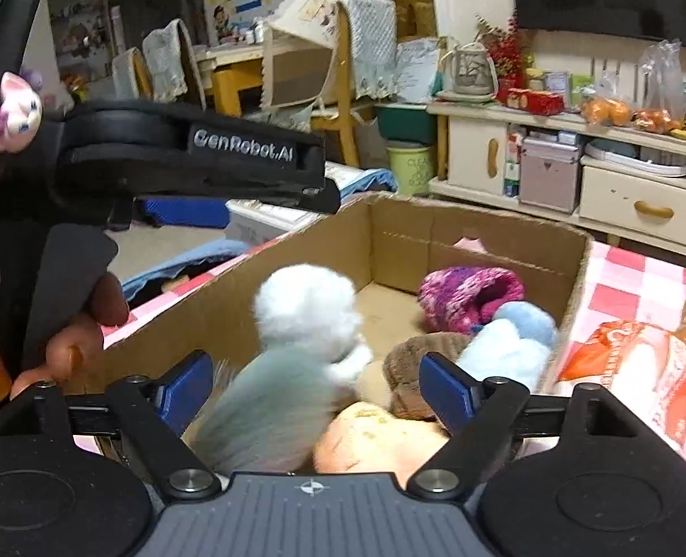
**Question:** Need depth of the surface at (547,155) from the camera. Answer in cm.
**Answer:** 116.9 centimeters

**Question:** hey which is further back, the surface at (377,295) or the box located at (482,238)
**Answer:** The surface at (377,295)

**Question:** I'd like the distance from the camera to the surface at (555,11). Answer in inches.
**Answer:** 43.2 inches

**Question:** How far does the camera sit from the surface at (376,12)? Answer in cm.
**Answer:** 137.3 centimeters

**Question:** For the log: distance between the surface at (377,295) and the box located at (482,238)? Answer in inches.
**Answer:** 4.8 inches

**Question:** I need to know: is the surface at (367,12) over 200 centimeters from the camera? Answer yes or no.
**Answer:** No

